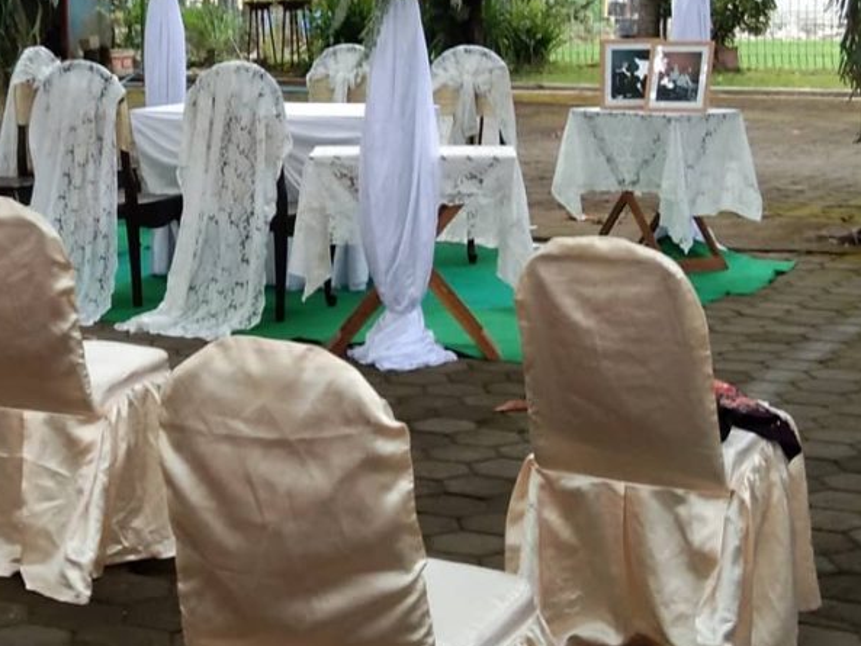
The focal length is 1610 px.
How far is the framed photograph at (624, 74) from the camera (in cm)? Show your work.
Edge pixels: (627, 40), (627, 108)
Real span ≈ 29.2 cm
Apparent span = 108 - 40 = 68 px
Depth = focal length × real span / apparent span = 1610 × 29.2 / 68 = 691.4 cm
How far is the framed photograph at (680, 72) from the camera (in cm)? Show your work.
Edge pixels: (680, 43), (680, 111)
Real span ≈ 29.1 cm
Apparent span = 111 - 43 = 68 px
Depth = focal length × real span / apparent span = 1610 × 29.1 / 68 = 689.0 cm
